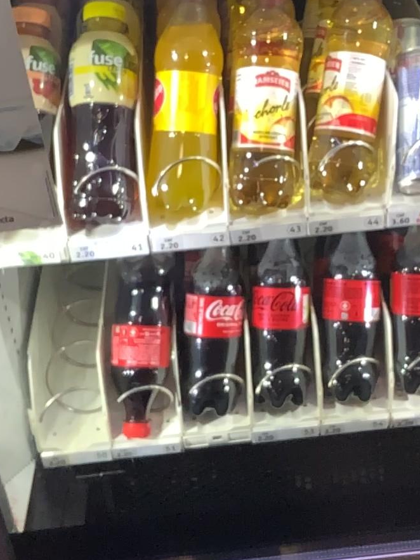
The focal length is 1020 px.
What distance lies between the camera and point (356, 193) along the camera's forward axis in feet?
3.36

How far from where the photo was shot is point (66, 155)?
40.2 inches

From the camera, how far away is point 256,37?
1036 mm

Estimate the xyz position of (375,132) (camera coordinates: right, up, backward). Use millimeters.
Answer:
(166, 149, -1012)

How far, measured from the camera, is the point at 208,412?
3.95 feet

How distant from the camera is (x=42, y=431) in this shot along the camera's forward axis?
119 cm

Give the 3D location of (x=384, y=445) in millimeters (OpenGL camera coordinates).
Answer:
(205, -195, -1199)

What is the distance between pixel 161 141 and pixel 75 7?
209 millimetres

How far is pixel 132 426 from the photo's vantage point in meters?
1.15

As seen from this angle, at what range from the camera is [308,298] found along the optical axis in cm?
115

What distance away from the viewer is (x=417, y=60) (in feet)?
3.27

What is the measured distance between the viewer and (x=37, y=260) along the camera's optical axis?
1.07 m

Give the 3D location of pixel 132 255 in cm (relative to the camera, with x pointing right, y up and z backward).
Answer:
(-8, 3, -107)
